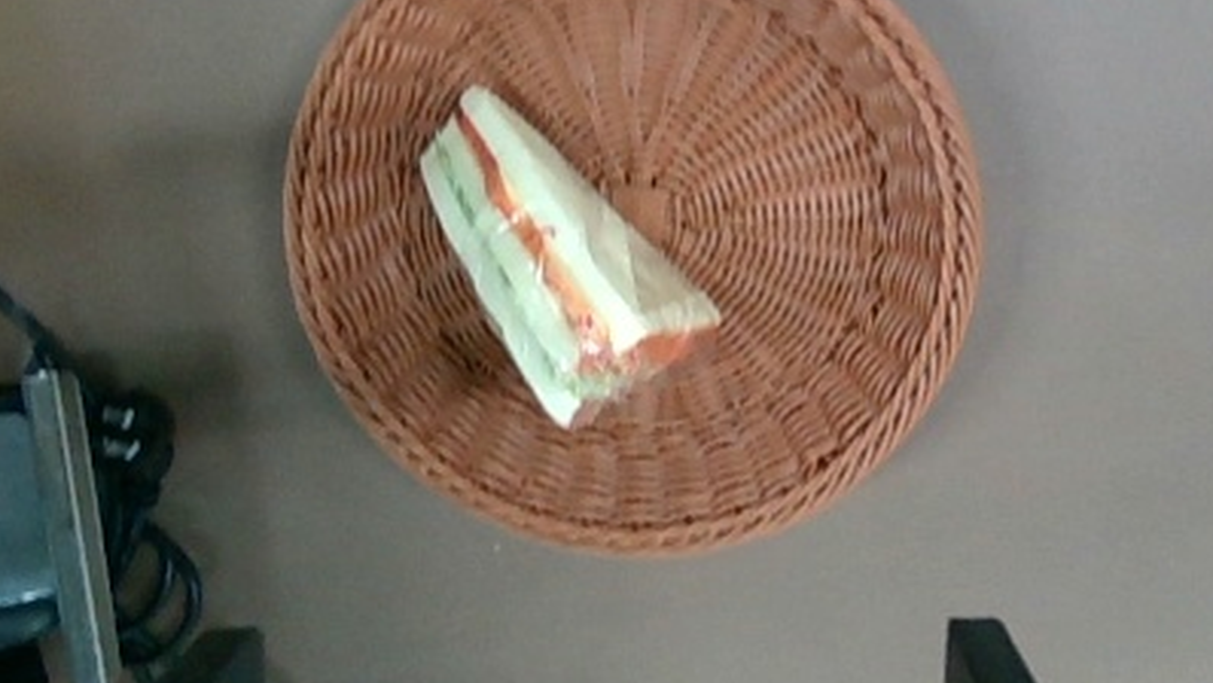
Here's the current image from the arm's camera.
Set the gripper width for the sandwich: how wide is it?
Answer:
I'd estimate 65 mm.
how far is it the sandwich near (556, 263) to the basket near (833, 65)
Answer:
Approximately 150 mm.
